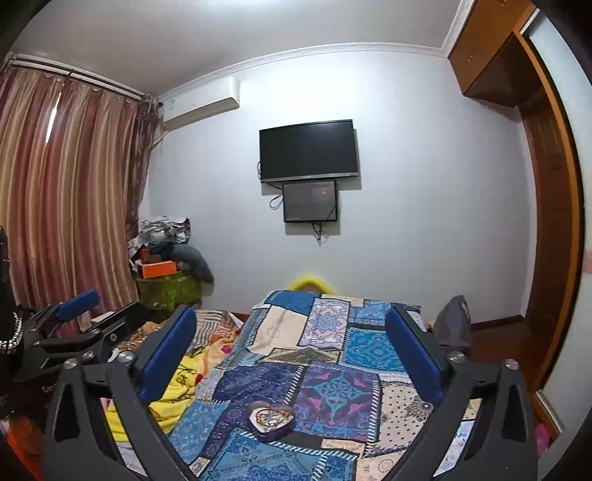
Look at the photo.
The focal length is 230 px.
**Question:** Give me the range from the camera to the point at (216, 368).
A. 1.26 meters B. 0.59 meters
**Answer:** B

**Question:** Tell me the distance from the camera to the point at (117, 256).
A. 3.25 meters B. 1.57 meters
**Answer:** B

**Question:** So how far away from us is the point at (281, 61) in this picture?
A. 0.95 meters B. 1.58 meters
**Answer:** B

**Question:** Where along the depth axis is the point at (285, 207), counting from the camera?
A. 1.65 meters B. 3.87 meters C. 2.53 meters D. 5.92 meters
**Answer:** A

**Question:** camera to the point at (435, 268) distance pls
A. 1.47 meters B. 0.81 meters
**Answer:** A

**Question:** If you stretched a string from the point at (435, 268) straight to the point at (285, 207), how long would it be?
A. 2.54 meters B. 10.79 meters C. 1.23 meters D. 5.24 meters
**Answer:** C

